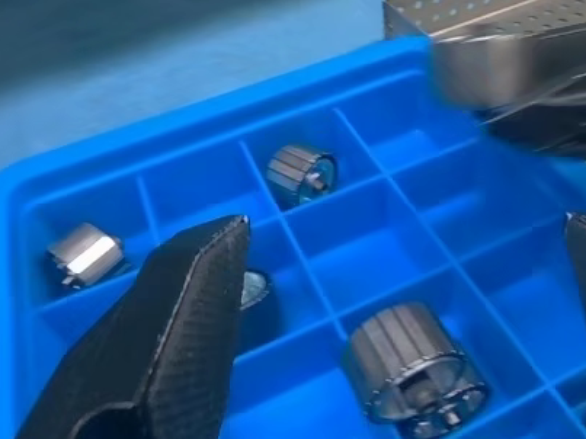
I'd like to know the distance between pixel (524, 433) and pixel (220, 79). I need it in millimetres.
Approx. 287 millimetres.
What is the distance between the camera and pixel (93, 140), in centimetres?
Approx. 26.9 centimetres.
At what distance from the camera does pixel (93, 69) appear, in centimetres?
Approx. 42.2 centimetres.
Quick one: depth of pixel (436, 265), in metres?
Approx. 0.230 metres.
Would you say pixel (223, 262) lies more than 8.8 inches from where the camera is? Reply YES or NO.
NO.
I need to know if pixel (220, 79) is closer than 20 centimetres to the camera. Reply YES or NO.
NO.
